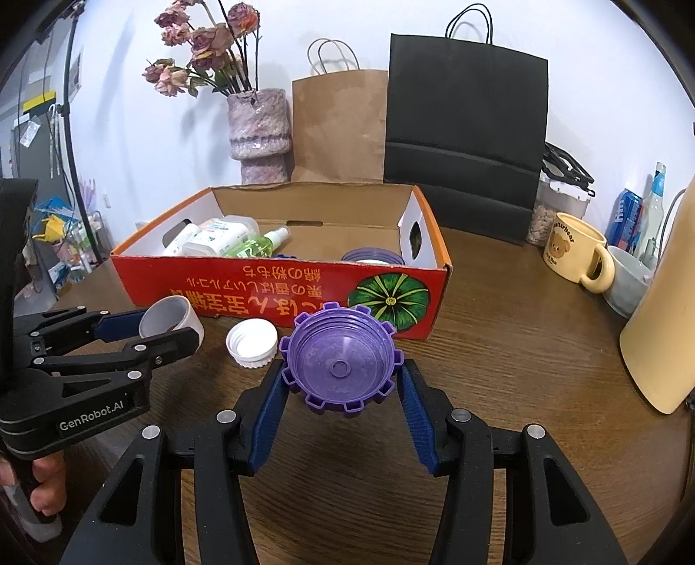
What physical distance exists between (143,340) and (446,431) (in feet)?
0.494

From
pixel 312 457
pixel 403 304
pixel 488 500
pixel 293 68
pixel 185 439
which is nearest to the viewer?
pixel 488 500

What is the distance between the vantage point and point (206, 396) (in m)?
0.165

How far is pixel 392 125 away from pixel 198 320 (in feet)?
1.240

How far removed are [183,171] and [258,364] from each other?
2.673ft

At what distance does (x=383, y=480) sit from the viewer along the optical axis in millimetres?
123

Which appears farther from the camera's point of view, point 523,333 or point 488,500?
point 523,333

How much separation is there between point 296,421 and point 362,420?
0.137 ft

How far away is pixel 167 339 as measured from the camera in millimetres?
130

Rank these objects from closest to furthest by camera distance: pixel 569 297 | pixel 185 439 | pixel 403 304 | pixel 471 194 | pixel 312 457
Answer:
pixel 185 439
pixel 312 457
pixel 403 304
pixel 569 297
pixel 471 194

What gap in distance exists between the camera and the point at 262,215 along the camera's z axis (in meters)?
0.398

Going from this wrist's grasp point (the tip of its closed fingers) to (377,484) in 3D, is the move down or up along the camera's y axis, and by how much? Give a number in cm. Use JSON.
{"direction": "down", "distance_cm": 7.1}

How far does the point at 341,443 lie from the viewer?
143 millimetres

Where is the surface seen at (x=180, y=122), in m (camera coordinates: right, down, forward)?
(-0.501, -0.527, 0.579)

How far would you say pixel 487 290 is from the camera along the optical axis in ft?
0.870

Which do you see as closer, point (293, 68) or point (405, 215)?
point (405, 215)

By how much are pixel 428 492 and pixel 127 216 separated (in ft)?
4.936

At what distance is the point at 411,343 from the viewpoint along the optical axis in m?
0.207

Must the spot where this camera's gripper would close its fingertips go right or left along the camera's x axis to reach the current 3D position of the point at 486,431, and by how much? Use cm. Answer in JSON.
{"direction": "right", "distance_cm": 4.2}

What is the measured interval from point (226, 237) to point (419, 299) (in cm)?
21.8

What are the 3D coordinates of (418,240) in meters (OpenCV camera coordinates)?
(0.077, -0.055, 0.261)

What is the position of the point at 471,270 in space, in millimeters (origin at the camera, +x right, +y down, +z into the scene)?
(156, -29, 298)

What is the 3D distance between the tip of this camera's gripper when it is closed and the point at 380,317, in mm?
76

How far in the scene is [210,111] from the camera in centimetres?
53.6

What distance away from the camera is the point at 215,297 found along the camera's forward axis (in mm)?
210

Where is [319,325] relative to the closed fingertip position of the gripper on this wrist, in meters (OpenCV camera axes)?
(-0.012, -0.022, -0.008)

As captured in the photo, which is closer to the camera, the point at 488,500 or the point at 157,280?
the point at 488,500
